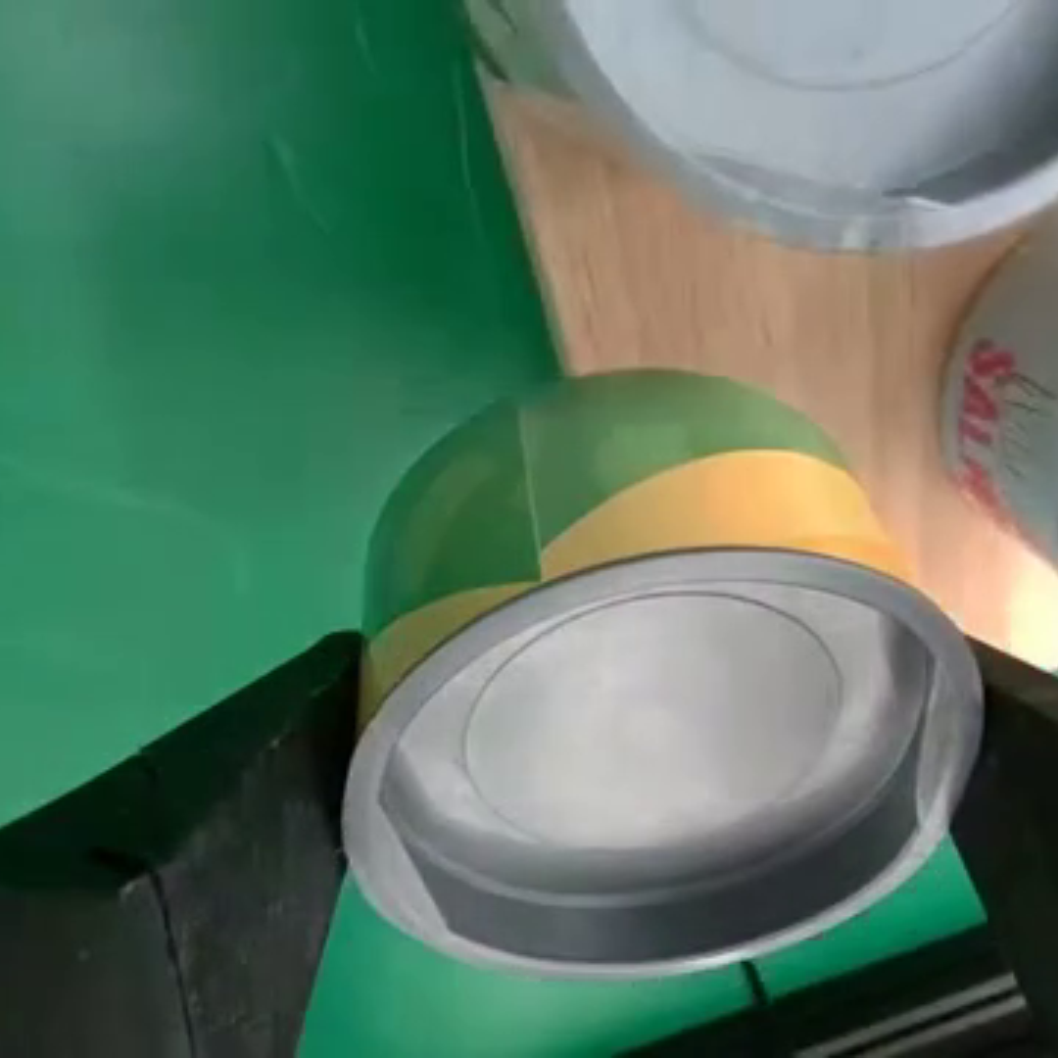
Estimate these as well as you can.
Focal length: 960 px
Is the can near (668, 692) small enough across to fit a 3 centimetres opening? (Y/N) N
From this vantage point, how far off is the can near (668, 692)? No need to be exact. about 4 inches
